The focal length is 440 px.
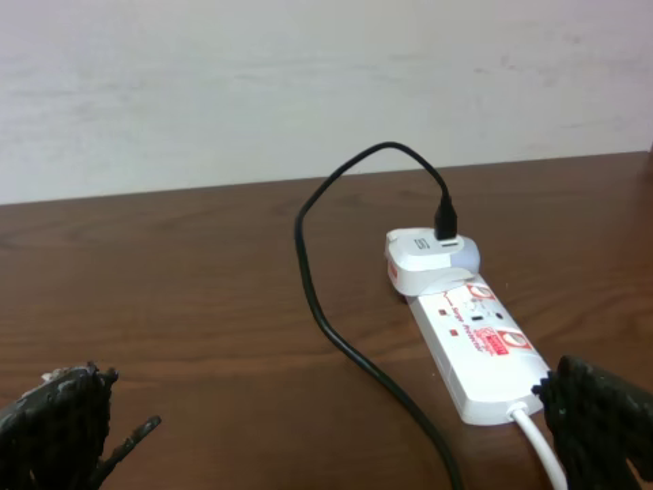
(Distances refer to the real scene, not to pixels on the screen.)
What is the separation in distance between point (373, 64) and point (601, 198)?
32.7cm

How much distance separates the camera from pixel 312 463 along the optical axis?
26.2cm

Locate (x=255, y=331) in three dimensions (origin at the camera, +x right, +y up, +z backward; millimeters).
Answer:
(-59, -71, -362)

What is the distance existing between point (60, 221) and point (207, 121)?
0.223 m

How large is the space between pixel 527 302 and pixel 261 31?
417 millimetres

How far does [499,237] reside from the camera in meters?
0.475

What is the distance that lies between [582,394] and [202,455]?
0.246 meters

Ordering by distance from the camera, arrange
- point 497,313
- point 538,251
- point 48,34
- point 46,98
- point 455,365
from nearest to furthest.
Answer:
point 455,365 → point 497,313 → point 538,251 → point 48,34 → point 46,98

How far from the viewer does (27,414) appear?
2.80 inches

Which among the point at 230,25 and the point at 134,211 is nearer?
the point at 230,25

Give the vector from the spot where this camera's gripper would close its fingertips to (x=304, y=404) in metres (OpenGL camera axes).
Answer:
(-0.013, -0.074, -0.203)

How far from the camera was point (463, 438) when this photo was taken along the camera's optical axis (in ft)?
0.894

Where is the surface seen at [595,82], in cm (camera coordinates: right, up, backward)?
(36.8, 22.3, -60.7)

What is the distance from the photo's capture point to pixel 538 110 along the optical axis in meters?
0.618

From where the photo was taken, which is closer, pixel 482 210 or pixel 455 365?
pixel 455 365

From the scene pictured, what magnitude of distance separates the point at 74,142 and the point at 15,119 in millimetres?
69

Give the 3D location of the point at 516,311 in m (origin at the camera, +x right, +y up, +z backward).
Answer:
(0.159, -0.055, -0.372)

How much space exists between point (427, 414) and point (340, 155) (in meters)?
0.406

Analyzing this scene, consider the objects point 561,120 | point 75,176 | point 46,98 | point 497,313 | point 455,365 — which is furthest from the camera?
point 561,120

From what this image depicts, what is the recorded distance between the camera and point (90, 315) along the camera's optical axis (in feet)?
1.269

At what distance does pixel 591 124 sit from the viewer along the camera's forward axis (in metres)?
0.639

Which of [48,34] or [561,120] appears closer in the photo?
[48,34]

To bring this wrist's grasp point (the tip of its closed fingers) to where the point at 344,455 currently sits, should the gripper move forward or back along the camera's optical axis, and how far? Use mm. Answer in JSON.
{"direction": "forward", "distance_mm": 171}

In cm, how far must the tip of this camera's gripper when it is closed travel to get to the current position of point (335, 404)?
21.6

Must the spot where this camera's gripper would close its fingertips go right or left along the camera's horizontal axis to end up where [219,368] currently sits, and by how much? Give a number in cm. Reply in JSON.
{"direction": "left", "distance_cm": 7.8}

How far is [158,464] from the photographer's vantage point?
0.865 feet

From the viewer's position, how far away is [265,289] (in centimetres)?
40.9
